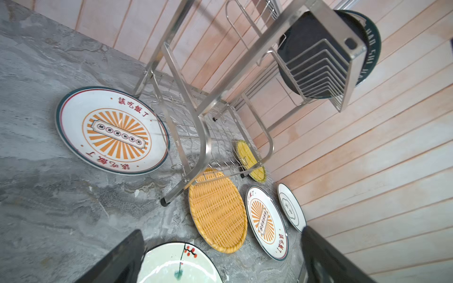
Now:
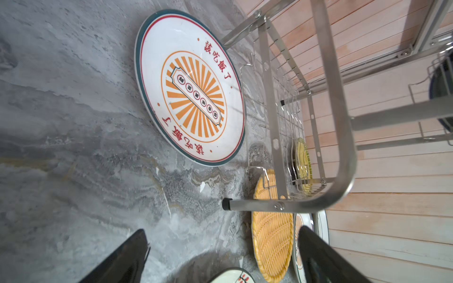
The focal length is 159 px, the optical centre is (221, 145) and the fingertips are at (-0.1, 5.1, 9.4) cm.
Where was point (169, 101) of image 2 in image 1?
[92, 142]
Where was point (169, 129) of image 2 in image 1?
[93, 158]
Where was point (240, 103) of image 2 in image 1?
[161, 129]
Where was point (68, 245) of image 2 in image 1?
[22, 243]
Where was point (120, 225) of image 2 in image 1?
[63, 227]
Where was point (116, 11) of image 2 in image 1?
[40, 101]
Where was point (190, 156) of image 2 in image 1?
[116, 171]
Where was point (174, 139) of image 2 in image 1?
[98, 163]
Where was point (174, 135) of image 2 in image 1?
[99, 161]
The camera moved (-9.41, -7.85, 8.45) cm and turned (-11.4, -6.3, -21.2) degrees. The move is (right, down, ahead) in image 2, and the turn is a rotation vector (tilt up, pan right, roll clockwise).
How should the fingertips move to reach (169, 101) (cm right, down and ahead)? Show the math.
In image 1: (92, 142)
Lens distortion: small
Without the rotation = (92, 142) rotated by (11.4, 6.3, 21.2) degrees = (128, 69)
Disparity in x = 128 - 169 = -41 px
Pixels from centre = 128 - 221 = -93 px
Depth = (focal length · move right - pixels from centre · move ahead) / disparity = (159 · (-9.41) - (-93) · 8.45) / (-41) = (-1496.19 - (-785.85)) / (-41) = -710.34 / (-41) = 17.3 cm
Right of the camera ≈ -5.8 cm
Down from the camera ≈ -4.6 cm
From the fingertips = (right, down, depth) - fingertips = (-5.8, -4.6, 17.3) - (-0.1, 5.1, 9.4) = (-5.7, -9.7, 7.9) cm
Between the fingers? no
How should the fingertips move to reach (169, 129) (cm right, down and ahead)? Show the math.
In image 1: (93, 158)
Lens distortion: small
Without the rotation = (93, 158) rotated by (11.4, 6.3, 21.2) degrees = (125, 85)
Disparity in x = 125 - 169 = -44 px
Pixels from centre = 125 - 221 = -96 px
Depth = (focal length · move right - pixels from centre · move ahead) / disparity = (159 · (-9.41) - (-96) · 8.45) / (-44) = (-1496.19 - (-811.2)) / (-44) = -684.99 / (-44) = 15.6 cm
Right of the camera = (x - centre x) · depth / focal length = (169 - 221) · 15.6 / 159 = -5.1 cm
Down from the camera = (y - centre y) · depth / focal length = (129 - 145) · 15.6 / 159 = -1.6 cm
From the fingertips = (right, down, depth) - fingertips = (-5.1, -1.6, 15.6) - (-0.1, 5.1, 9.4) = (-5.0, -6.7, 6.2) cm
Between the fingers? no
